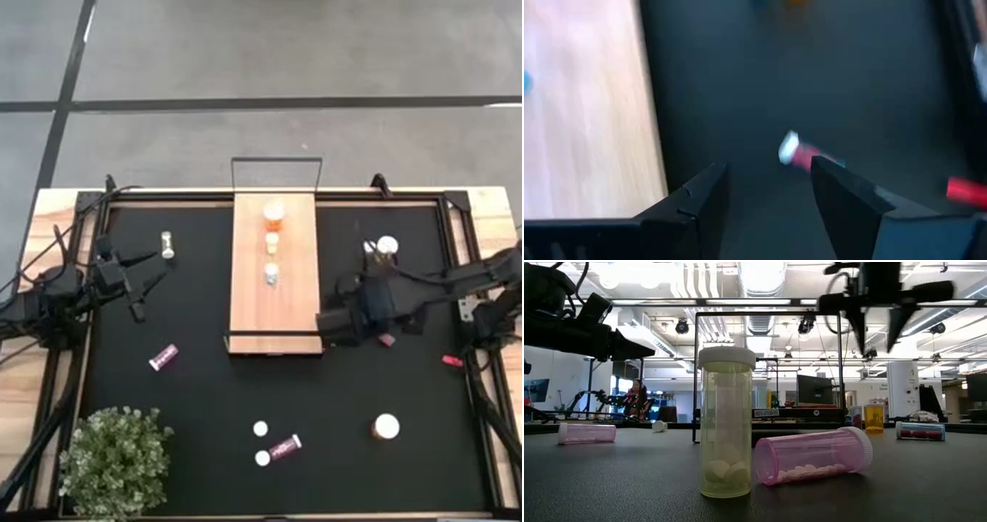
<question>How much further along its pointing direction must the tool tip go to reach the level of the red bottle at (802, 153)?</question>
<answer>Approx. 12.7 cm</answer>
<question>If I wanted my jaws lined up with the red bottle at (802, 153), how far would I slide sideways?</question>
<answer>Right by 4.1 cm</answer>
